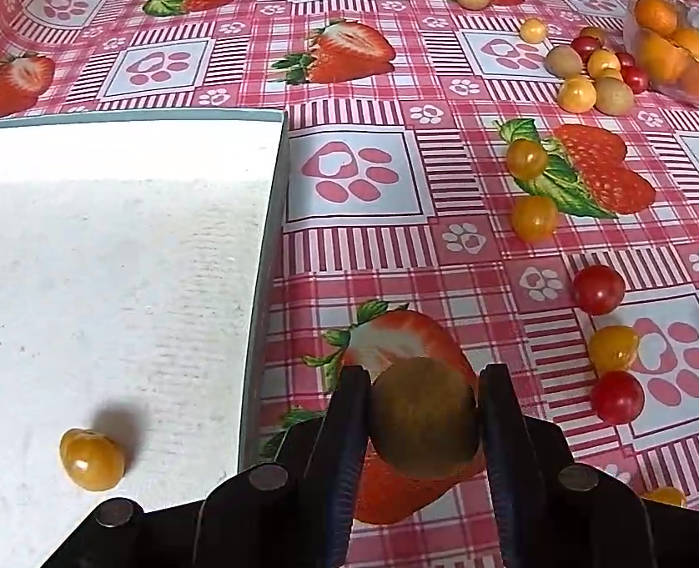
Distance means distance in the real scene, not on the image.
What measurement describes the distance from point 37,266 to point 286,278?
12.5cm

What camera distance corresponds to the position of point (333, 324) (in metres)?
0.204

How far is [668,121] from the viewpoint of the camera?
0.291 m

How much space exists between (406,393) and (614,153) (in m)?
0.238

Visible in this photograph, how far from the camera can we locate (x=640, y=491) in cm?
16.0

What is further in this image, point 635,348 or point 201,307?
point 201,307

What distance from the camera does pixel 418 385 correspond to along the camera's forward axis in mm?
107

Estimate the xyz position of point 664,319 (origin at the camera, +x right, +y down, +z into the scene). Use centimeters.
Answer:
(14.2, 1.9, 20.3)

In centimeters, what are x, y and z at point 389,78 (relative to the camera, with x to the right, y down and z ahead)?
(2.3, -12.8, 30.4)

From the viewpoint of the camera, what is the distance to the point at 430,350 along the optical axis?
19.8 cm

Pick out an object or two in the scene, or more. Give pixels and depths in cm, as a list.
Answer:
- white tray (263,261): 18.6 cm
- orange fruit (90,459): 14.8 cm
- round olive-brown fruit (424,419): 10.2 cm

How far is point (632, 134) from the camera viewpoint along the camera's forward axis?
0.279 meters

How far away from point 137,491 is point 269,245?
0.345 feet

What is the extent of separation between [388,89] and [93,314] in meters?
0.209

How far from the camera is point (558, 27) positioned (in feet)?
1.178

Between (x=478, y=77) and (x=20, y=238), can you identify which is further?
(x=478, y=77)

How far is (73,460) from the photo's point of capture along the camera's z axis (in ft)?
0.481

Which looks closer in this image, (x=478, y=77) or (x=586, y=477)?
(x=586, y=477)
